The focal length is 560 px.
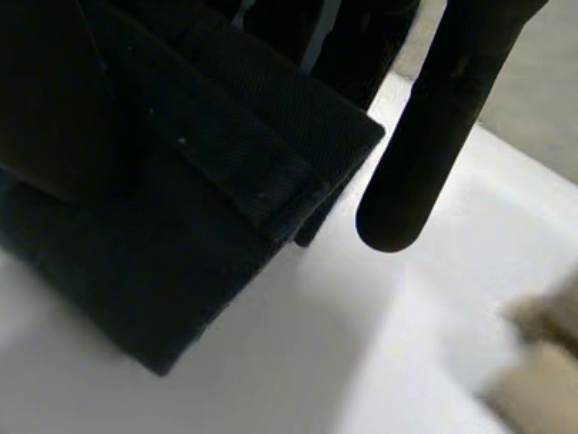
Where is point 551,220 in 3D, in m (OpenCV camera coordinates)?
(0.176, 0.003, 0.405)

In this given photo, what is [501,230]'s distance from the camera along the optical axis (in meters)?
0.324

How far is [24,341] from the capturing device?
11.1cm

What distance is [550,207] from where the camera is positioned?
1.415ft

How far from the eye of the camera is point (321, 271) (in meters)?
0.193

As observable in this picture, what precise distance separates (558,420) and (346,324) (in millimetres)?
65

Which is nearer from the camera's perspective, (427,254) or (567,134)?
(427,254)

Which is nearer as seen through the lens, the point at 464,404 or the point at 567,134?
the point at 464,404

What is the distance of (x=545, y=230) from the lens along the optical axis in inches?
14.61

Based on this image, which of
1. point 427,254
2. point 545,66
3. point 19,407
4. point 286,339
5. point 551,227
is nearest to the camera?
point 19,407

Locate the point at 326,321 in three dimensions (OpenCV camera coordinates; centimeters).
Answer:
(1.1, 3.2, 17.1)

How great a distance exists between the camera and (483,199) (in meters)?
0.358

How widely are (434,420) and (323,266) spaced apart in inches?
2.41

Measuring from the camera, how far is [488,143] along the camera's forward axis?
20.50 inches

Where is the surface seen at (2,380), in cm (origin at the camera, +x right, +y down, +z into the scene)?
(-5.5, 3.2, 10.1)

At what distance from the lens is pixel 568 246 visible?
37.0 cm

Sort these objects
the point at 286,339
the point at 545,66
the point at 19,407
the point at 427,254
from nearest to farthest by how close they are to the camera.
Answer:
1. the point at 19,407
2. the point at 286,339
3. the point at 427,254
4. the point at 545,66

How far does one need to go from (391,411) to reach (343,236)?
0.082 m

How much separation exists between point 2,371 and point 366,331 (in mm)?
109

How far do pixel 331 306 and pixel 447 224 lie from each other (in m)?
0.130

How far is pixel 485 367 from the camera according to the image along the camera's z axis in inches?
7.70

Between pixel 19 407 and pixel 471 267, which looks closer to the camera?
pixel 19 407
